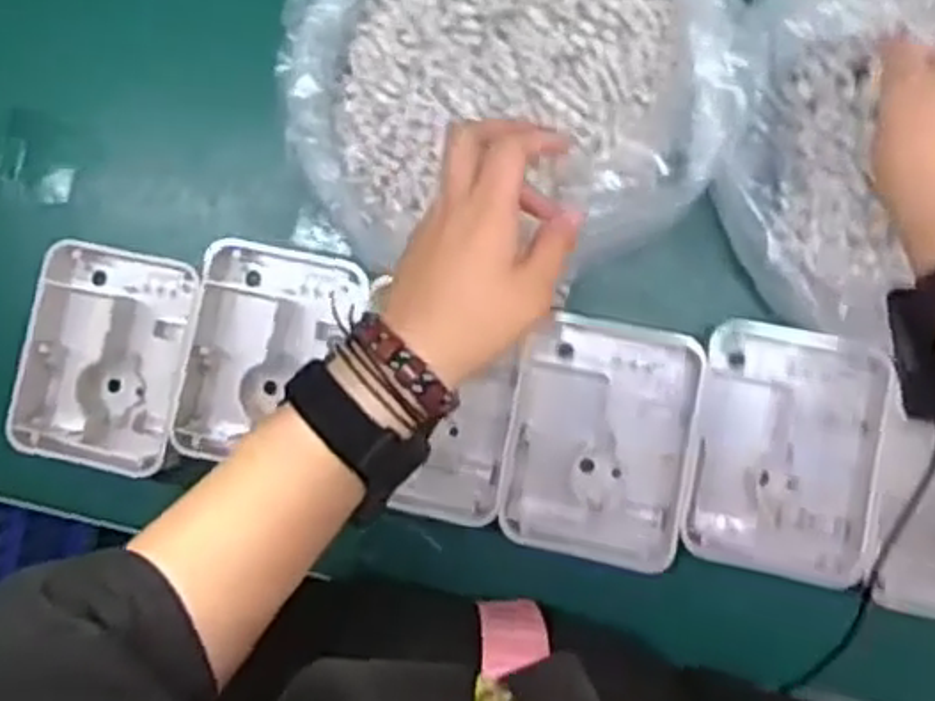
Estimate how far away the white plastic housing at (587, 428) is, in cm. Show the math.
Edge pixels: (622, 323), (580, 557)
Actual size ≈ 13.8 cm
Size in pixels = √((622 − 580)² + (557 − 323)²) = 238 px
Focal length ≈ 1070 px
Distance from the camera = focal length × actual size / size in pixels = 1070 × 13.8 / 238 = 62.0 cm
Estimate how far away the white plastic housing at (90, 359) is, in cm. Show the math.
Edge pixels: (127, 251), (80, 465)
Actual size ≈ 13.5 cm
Size in pixels = √((127 − 80)² + (465 − 251)²) = 219 px
Distance from the camera = focal length × actual size / size in pixels = 1070 × 13.5 / 219 = 66.0 cm
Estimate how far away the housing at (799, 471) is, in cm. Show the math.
Edge pixels: (799, 328), (768, 574)
Actual size ≈ 14.0 cm
Size in pixels = √((799 − 768)² + (574 − 328)²) = 248 px
Distance from the camera = focal length × actual size / size in pixels = 1070 × 14.0 / 248 = 60.4 cm
